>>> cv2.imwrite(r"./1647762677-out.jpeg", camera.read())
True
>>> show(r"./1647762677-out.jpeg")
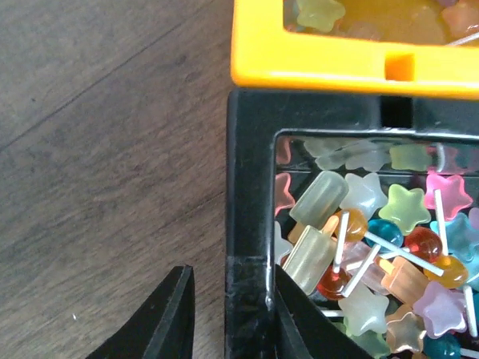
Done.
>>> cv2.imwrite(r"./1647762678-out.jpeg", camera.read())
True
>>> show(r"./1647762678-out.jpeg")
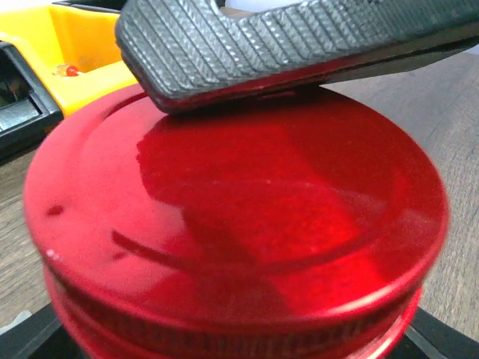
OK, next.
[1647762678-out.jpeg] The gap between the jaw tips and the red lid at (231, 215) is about 5.8 centimetres.
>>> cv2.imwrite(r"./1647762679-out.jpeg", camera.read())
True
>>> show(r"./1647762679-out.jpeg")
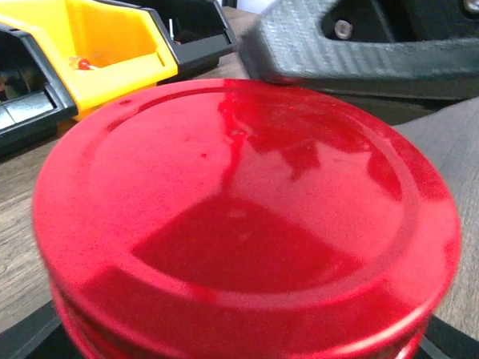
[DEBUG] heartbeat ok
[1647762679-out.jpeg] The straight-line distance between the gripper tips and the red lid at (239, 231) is 5.2 centimetres.
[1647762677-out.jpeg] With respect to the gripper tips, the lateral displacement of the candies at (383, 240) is 6.6 centimetres to the right.
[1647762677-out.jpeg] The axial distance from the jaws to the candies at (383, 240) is 3.5 centimetres.
